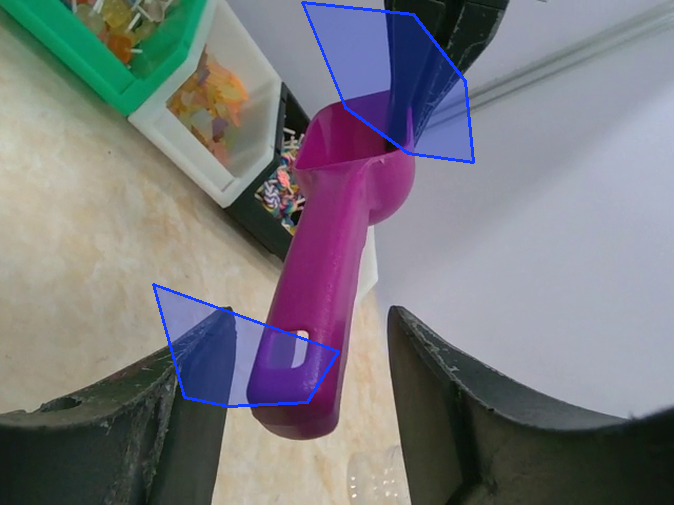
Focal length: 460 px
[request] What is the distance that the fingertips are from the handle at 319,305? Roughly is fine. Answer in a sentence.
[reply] It's 2cm.
